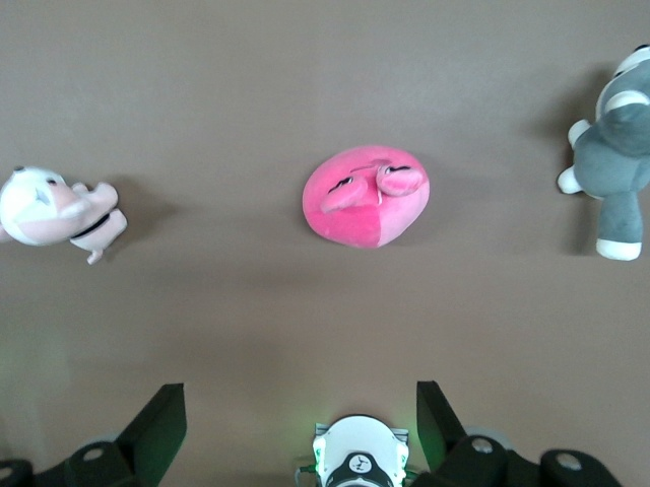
Operator: sideways and vertical correction to aim the gripper at the pink toy @ (367,193)? In inches, please. Format: JSON Use signs: + is left and down.
Robot: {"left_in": -2.6, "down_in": -3.4}
Operator: Please report the distance between the lens and the pink toy @ (367,193). In inches, please. Format: JSON
Robot: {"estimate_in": 20.1}
